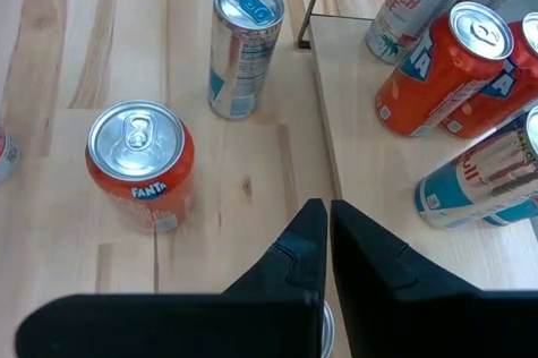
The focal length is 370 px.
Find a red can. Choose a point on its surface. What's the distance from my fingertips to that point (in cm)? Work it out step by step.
Where the fingertips would meet: pixel (335, 217), depth ≈ 10.9 cm
Red can: pixel (452, 62), depth ≈ 26.9 cm
Forward = object depth − fingertip depth = 26.9 − 10.9 = 16.0 cm
Right of the fingertips ≈ 10.2 cm
Down from the fingertips ≈ -8.6 cm
Straight-line distance = √(forward² + right² + down²) = √(16.0² + 10.2² + (-8.6)²) = 20.8 cm
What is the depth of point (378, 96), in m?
0.359
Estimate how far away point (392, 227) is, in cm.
32.3
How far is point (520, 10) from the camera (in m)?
2.034
